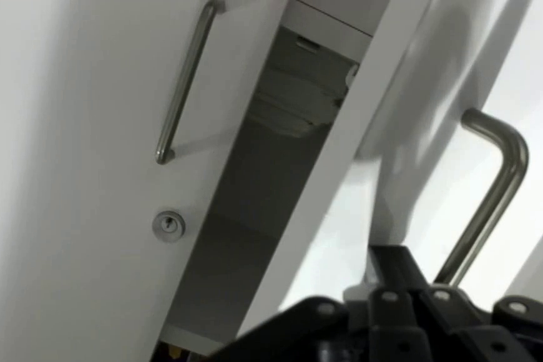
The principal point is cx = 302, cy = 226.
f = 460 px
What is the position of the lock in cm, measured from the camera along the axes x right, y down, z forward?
(-9.6, -0.2, 32.4)

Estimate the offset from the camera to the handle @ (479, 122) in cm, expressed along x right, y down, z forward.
(6.1, -3.6, 15.9)

